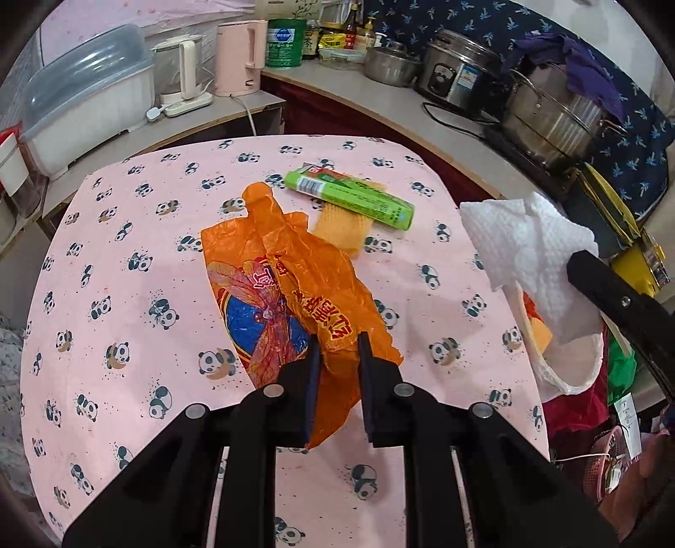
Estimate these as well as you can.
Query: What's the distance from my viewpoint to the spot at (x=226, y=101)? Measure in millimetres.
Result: 557 millimeters
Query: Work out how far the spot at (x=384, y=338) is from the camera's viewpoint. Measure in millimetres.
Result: 120 millimeters
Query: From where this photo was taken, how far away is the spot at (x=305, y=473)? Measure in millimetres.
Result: 162 millimeters
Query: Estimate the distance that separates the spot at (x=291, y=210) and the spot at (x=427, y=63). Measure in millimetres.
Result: 700 millimeters
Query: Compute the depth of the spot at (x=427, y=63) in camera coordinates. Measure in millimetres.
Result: 564 millimeters
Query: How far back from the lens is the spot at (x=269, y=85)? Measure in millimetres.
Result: 660 millimeters
